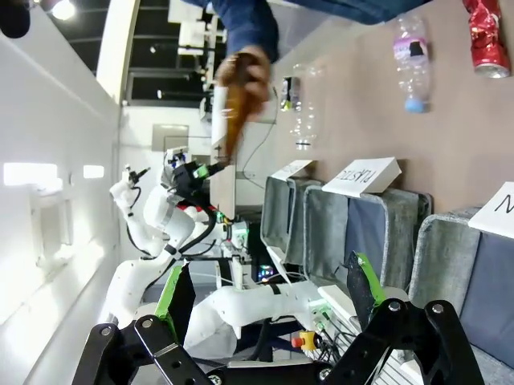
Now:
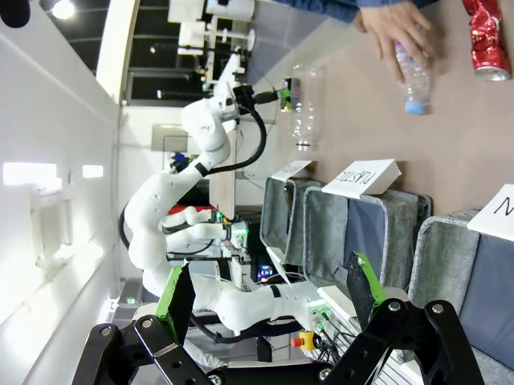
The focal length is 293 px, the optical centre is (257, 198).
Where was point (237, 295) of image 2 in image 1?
[237, 295]
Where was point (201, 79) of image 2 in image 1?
[202, 79]
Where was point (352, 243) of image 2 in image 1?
[352, 242]
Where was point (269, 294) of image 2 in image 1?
[269, 294]
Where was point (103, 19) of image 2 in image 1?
[103, 20]
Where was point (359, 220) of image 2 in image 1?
[359, 219]
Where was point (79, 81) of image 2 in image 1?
[79, 81]
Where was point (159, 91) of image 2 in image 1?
[159, 91]
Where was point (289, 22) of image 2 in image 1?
[289, 22]
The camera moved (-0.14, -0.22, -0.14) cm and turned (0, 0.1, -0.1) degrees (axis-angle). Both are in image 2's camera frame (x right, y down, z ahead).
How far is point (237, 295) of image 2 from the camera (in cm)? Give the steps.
Same point in image 1: (237, 295)
Lens distortion: small
Without the rotation = (237, 295) rotated by (0, -0.1, 0.1) degrees = (236, 295)
Parallax in x = 236 - 237 = -1 px, too small to triangulate
Depth: about 87.5 cm
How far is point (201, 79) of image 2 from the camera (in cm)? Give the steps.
Same point in image 1: (202, 79)
Lens distortion: too large to triangulate
Depth: about 571.9 cm
